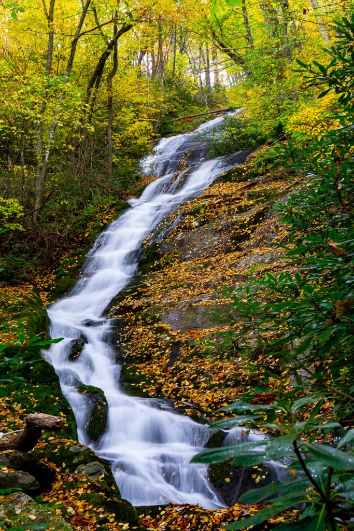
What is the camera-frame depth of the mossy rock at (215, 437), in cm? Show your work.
Opposite edges: (222, 430), (211, 448)
Real size across the line of sight ≈ 29.8 cm
Size in the image = sqrt((222 - 211)^2 + (448 - 430)^2) = 21 px
Focal length ≈ 340 px
Depth = focal length * real size / size in the image = 340 * 29.8 / 21 = 482.5 cm
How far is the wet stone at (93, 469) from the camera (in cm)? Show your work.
Opposite edges: (77, 474), (104, 467)
Real size across the line of sight ≈ 31.6 cm
Size in the image = sqrt((104 - 77)^2 + (474 - 467)^2) = 28 px
Depth = focal length * real size / size in the image = 340 * 31.6 / 28 = 383.7 cm
